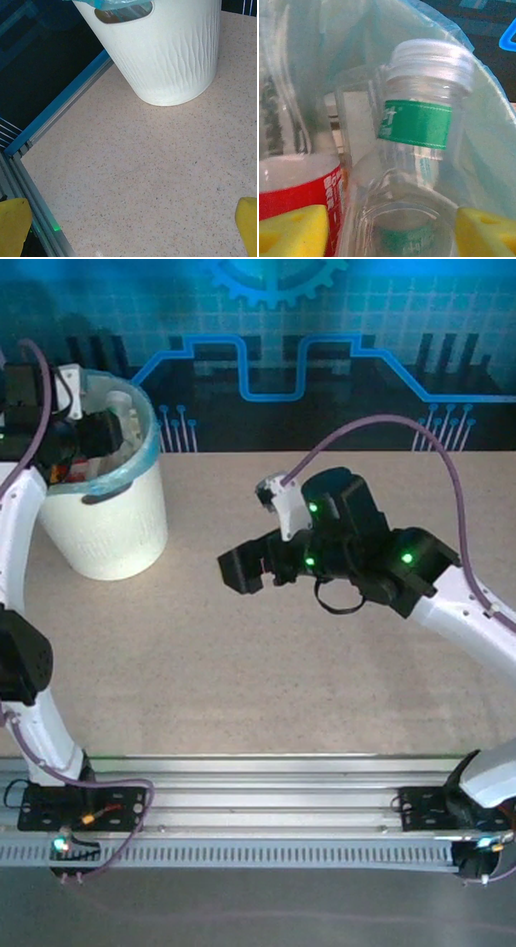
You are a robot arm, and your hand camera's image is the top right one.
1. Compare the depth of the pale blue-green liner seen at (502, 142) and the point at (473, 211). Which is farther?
pale blue-green liner seen at (502, 142)
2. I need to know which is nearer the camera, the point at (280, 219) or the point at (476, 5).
point at (280, 219)
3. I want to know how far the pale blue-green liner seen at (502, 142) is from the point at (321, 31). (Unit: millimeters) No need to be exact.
151
